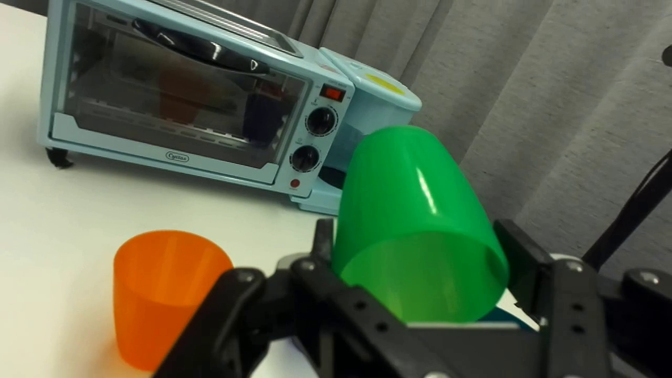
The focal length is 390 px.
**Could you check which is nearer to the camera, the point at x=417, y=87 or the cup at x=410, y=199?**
The cup at x=410, y=199

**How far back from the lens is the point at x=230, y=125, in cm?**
45.9 cm

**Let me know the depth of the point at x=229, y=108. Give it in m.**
0.450 m

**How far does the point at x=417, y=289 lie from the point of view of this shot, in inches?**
6.3 in

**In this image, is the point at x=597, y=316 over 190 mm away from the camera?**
Nope

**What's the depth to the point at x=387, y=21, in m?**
1.315 m

